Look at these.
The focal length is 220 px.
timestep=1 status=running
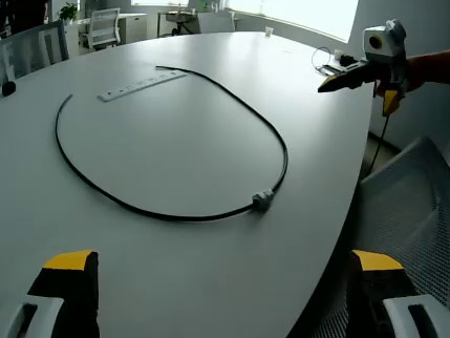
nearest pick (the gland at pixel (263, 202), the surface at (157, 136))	the gland at pixel (263, 202)
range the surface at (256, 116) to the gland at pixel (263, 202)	270 mm
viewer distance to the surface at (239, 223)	287 mm
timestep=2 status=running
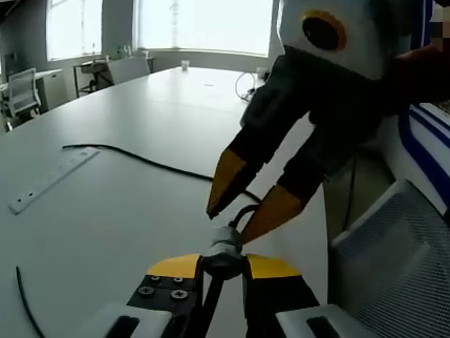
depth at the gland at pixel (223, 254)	102 mm
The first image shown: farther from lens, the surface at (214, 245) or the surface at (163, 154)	the surface at (163, 154)
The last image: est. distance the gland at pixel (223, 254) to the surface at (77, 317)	254 mm
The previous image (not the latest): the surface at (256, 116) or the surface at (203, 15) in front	the surface at (256, 116)
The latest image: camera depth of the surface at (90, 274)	248 mm
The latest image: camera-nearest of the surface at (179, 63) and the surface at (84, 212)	the surface at (84, 212)
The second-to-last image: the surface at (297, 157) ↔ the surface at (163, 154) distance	248 mm
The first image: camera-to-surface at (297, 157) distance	410 mm
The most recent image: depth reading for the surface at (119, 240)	309 mm
